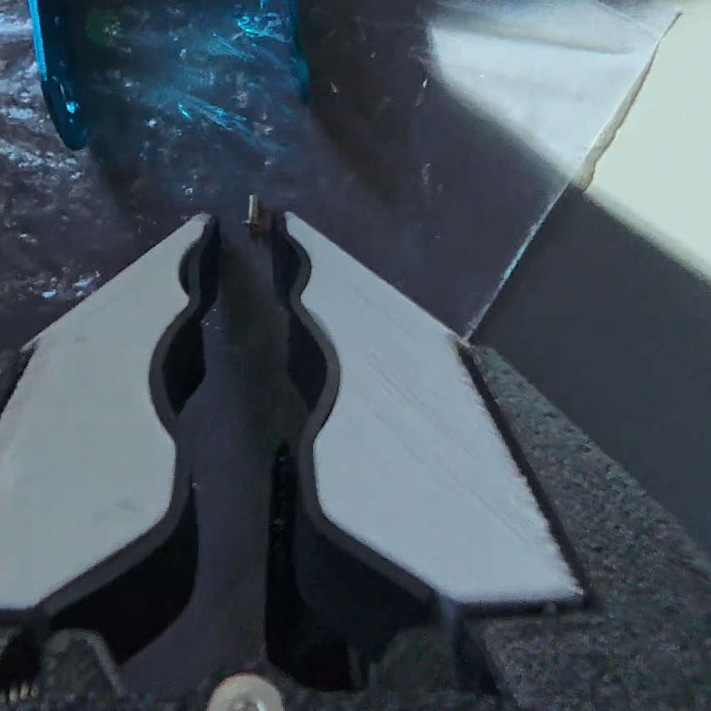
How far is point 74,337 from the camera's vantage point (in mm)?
92

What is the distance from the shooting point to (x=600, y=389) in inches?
6.25

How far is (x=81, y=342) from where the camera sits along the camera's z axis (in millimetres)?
91

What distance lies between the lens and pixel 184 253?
11.1 centimetres

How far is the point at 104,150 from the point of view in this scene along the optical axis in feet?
0.498

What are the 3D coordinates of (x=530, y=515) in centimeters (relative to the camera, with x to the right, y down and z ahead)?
(1.7, 1.6, 7.7)

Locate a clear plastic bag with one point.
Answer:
(536, 51)

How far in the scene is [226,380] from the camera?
152mm

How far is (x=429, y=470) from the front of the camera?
0.264 ft

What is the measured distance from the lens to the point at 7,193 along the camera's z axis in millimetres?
150

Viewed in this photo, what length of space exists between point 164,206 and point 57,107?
33 millimetres

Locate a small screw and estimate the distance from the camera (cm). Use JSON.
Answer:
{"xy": [252, 212], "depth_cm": 15.3}

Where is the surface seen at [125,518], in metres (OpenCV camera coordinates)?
(-0.025, 0.017, 0.070)
